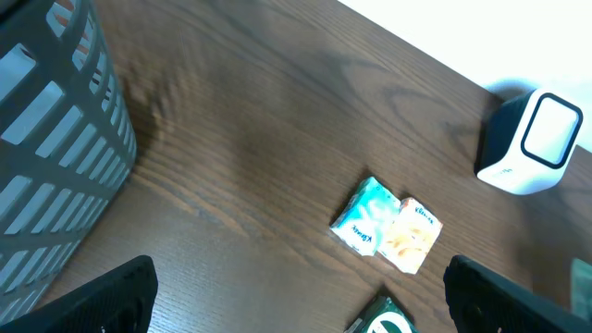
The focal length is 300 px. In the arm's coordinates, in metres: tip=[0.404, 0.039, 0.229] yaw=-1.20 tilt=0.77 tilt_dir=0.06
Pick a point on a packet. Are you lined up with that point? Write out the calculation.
Packet: at (371, 212)
Spot straight below the gripper: (231, 256)
Offset right in the image ≈ 0.145 m
Offset up in the image ≈ 0.048 m
Image right, in the arm's axes = (cos(yaw), sin(yaw)) = (cos(-1.20), sin(-1.20)) = (0.362, -0.932)
Image up, in the arm's axes = (-sin(yaw), cos(yaw)) = (0.932, 0.362)
Move = offset right × image right + offset up × image up = 0.145 × (0.362, -0.932) + 0.048 × (0.932, 0.362) = (0.097, -0.118) m
Target = tip + move = (0.404, 0.039) + (0.097, -0.118) = (0.501, -0.079) m
Distance to move = √(0.097² + (-0.118)²) = 0.153 m
Lined up (within 0.02 m)? 0.153 ≥ 0.02, so no
